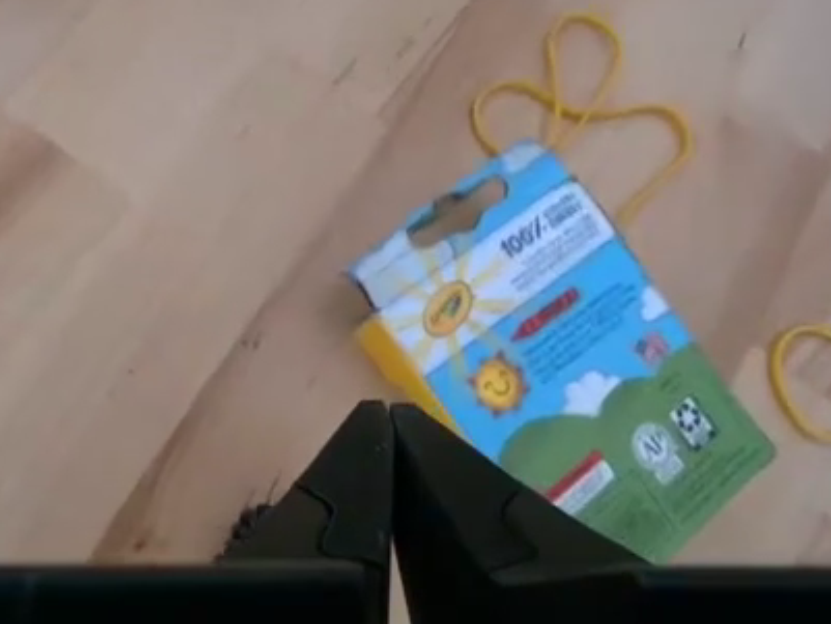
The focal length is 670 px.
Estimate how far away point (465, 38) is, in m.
0.22
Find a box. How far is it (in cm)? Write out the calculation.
Pixel: (523, 332)
Opposite edges: (426, 210), (691, 534)
Apparent size = √((691 − 426)² + (534 − 210)²) = 419 px
Physical size ≈ 11.0 cm
Distance = focal length × physical size ÷ apparent size = 670 × 11.0 ÷ 419 = 17.6 cm
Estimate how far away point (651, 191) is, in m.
0.22
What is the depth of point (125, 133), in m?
0.19
